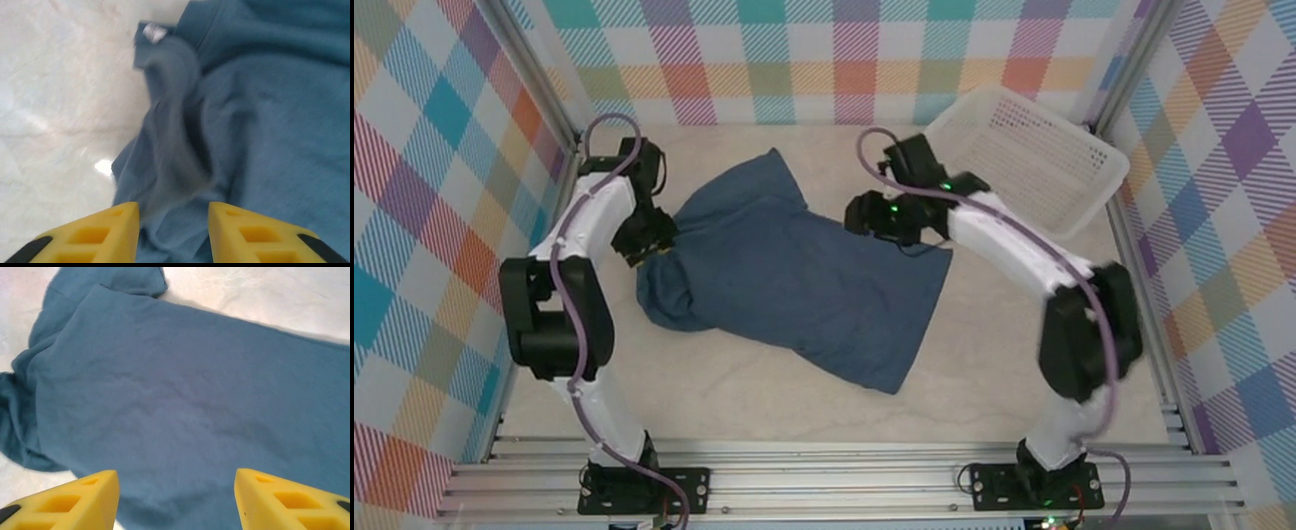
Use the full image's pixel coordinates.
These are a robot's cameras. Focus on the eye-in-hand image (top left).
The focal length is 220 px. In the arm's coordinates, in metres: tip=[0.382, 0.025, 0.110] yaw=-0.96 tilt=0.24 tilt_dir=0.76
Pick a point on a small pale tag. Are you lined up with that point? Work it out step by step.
Small pale tag: at (155, 34)
Spot straight below the gripper: (175, 170)
Gap right in the picture ≈ -0.015 m
Gap up in the picture ≈ 0.089 m
Picture right, in the arm's axes = (cos(yaw), sin(yaw)) = (cos(-0.96), sin(-0.96)) = (0.574, -0.819)
Picture up, in the arm's axes = (-sin(yaw), cos(yaw)) = (0.819, 0.574)
Move = gap right × picture right + gap up × picture up = -0.015 × (0.574, -0.819) + 0.089 × (0.819, 0.574) = (0.064, 0.063) m
Target = tip + move = (0.382, 0.025) + (0.064, 0.063) = (0.446, 0.088) m
Length of the move = √(0.064² + 0.063²) = 0.090 m
Lined up (within 0.02 m)? 0.090 ≥ 0.02, so no
